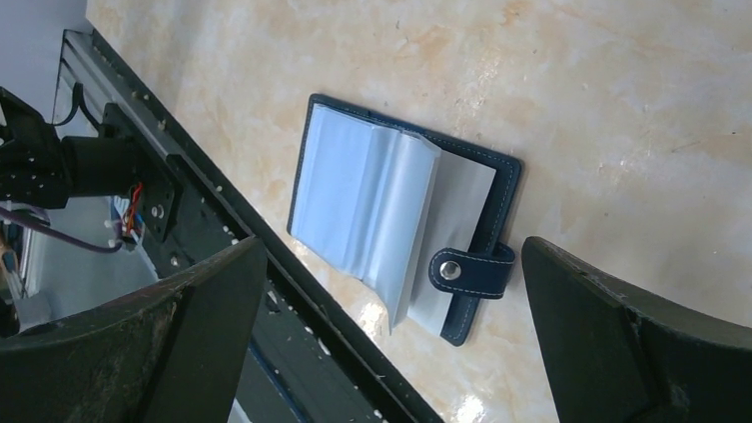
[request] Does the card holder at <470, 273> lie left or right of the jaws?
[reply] Right
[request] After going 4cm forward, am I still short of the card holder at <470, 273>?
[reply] No
